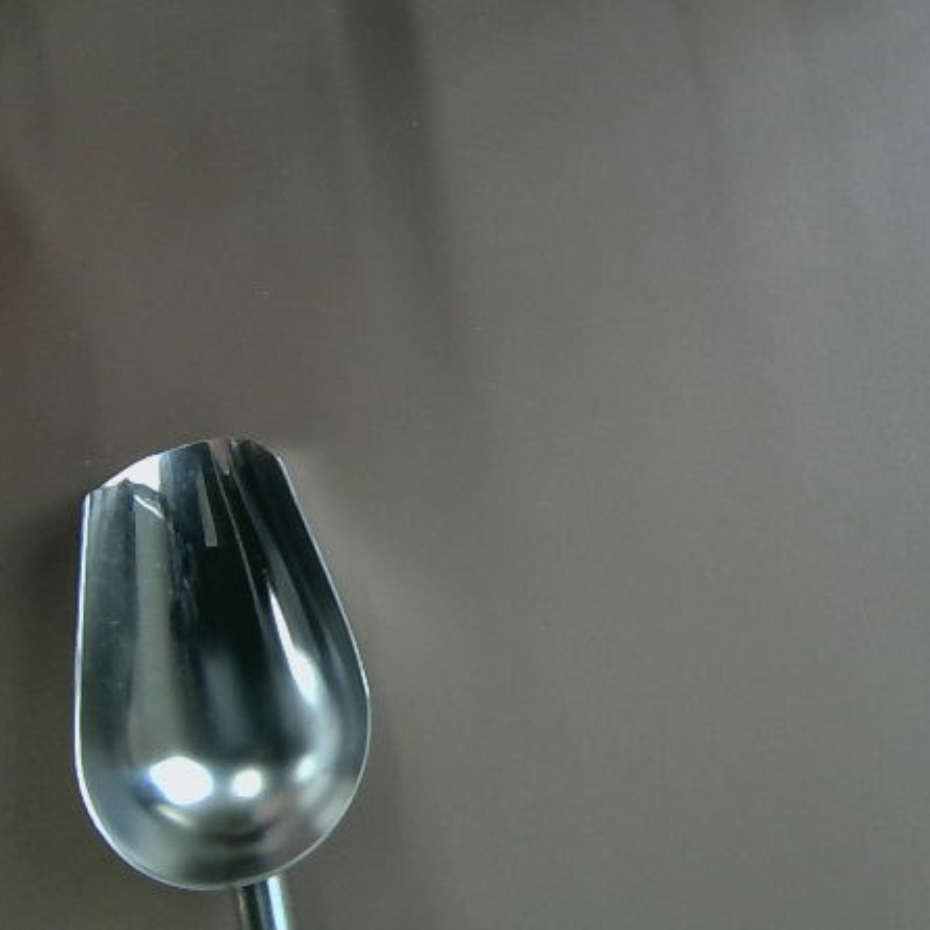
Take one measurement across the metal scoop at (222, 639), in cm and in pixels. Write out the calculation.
Physical size ≈ 15.0 cm
Opposite edges: (222, 441), (222, 887)
Size in the image = 887 − 441 = 446 px
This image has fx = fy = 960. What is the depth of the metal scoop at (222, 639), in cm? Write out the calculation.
Depth = focal length × physical size / size in the image = 960 × 15.0 / 446 = 32.3 cm
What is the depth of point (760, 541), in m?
0.364
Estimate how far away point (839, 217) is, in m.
0.367
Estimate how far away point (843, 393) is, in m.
0.366
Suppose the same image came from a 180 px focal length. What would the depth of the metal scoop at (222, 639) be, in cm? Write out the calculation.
Depth = focal length × physical size / size in the image = 180 × 15.0 / 446 = 6.1 cm
